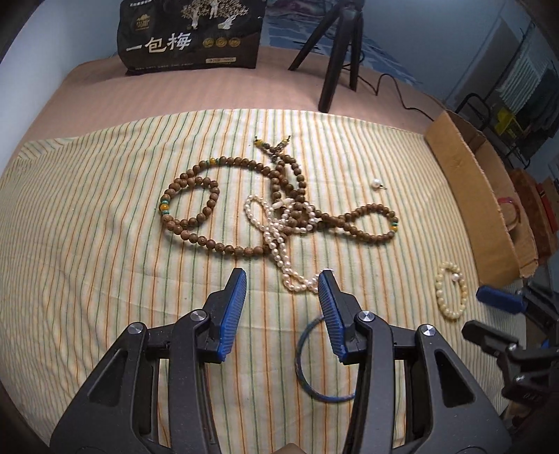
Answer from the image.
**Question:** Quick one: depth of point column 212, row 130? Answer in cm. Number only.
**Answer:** 19.3

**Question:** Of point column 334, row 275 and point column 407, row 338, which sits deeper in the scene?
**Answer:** point column 334, row 275

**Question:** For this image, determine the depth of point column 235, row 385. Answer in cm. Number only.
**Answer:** 10.3

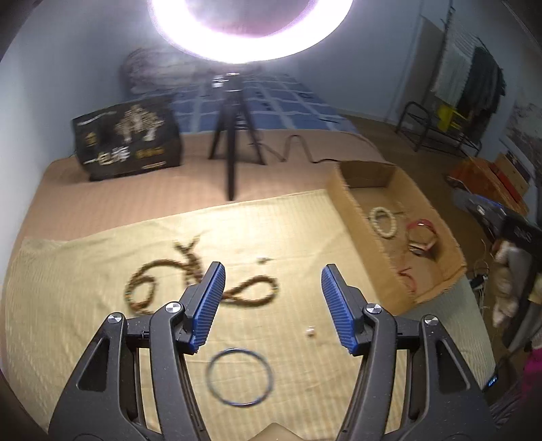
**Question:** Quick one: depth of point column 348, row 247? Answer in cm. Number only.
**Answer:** 30.2

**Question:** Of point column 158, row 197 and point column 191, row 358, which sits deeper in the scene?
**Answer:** point column 158, row 197

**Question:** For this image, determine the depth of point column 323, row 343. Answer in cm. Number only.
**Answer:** 20.6

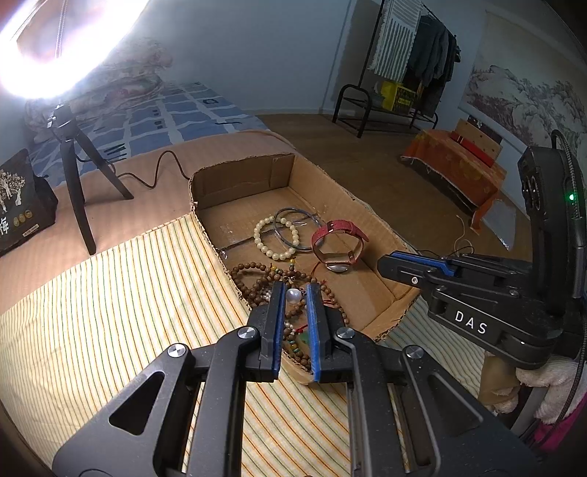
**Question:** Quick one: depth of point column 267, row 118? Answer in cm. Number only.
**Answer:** 160.3

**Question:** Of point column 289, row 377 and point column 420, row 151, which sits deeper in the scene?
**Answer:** point column 420, row 151

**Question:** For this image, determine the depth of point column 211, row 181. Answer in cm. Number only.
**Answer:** 28.2

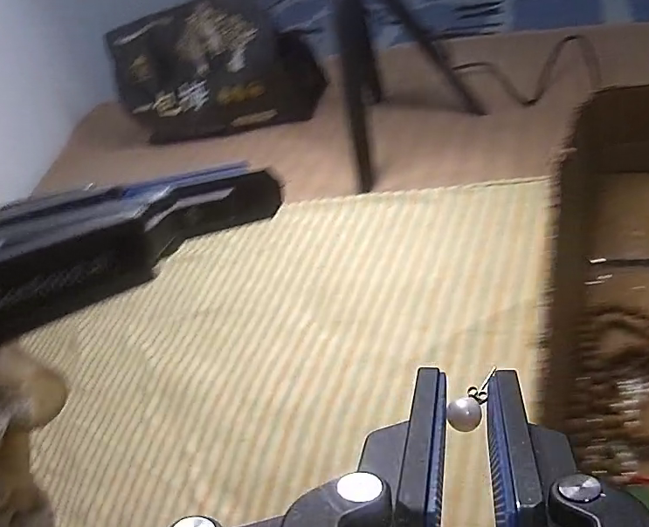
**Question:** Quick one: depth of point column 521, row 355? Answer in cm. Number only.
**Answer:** 25.3

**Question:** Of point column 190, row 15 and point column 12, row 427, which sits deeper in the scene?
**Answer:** point column 190, row 15

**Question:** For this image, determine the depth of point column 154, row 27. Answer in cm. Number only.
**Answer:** 51.5

